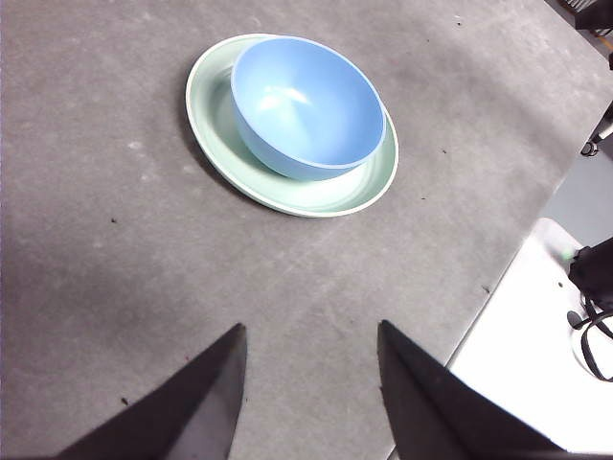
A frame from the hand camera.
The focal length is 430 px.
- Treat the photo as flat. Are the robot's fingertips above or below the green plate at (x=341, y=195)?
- below
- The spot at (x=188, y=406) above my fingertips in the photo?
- no
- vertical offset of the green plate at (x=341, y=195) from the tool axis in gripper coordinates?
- 40 mm down
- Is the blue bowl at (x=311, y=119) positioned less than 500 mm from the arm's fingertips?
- yes
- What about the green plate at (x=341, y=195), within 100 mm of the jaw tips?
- no
